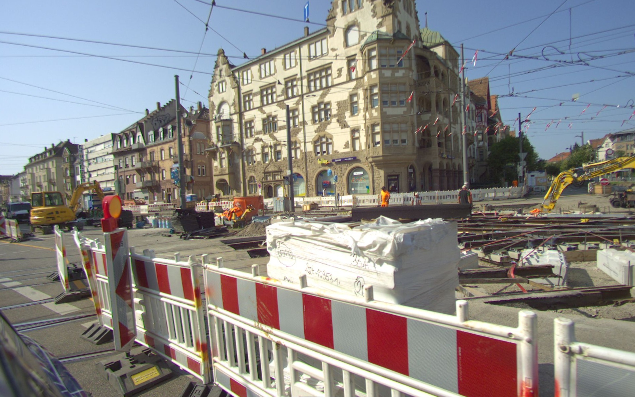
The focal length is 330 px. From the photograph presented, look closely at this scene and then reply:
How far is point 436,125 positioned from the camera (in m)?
35.5

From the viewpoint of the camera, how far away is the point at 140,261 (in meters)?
9.65

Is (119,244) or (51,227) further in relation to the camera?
(51,227)

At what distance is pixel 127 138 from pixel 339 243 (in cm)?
6544

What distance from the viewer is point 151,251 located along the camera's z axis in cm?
1154

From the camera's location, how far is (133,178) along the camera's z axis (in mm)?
65293

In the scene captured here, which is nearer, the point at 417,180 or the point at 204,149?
the point at 417,180

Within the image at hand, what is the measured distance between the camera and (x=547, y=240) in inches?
354

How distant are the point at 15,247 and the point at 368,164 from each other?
27.1 metres

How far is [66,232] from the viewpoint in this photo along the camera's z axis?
21038 millimetres

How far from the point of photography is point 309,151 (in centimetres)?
3774

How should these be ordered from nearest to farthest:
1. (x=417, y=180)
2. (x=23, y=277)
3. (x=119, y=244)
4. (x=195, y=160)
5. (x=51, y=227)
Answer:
(x=23, y=277) → (x=119, y=244) → (x=51, y=227) → (x=417, y=180) → (x=195, y=160)

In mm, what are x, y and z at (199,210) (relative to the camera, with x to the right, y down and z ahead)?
(-14181, 1589, 41370)

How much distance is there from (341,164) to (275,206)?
421 inches

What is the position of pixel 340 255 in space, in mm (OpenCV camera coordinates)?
(907, 1880, 10892)

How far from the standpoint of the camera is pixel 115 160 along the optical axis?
69.5m

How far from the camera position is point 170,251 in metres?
11.2

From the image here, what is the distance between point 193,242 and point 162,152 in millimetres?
50178

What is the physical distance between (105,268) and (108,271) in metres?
0.30

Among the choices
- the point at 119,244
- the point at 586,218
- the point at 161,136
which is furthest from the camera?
the point at 161,136

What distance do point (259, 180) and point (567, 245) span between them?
37.1m

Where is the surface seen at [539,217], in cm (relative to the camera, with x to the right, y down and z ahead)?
(971, 86, 1415)

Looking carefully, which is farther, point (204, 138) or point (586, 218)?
point (204, 138)
